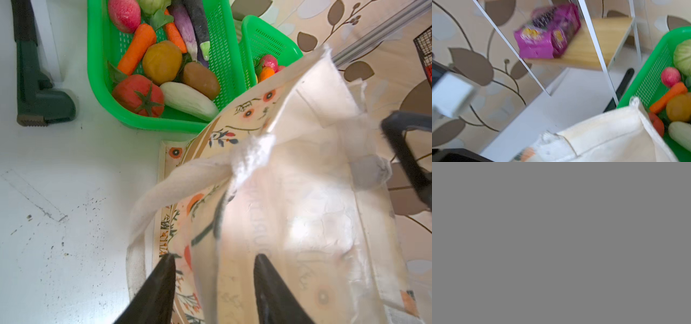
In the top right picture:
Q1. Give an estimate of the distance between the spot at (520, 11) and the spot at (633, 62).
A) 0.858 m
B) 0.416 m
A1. B

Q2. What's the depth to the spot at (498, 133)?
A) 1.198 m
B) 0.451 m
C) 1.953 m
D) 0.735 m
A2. D

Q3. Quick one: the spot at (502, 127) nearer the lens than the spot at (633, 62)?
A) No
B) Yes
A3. A

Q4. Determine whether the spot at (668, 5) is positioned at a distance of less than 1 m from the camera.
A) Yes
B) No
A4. A

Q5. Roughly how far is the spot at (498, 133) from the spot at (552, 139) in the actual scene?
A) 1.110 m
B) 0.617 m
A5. B

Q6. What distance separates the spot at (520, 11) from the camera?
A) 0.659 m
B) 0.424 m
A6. A

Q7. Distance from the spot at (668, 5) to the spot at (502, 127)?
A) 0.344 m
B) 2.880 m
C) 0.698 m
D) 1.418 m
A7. C

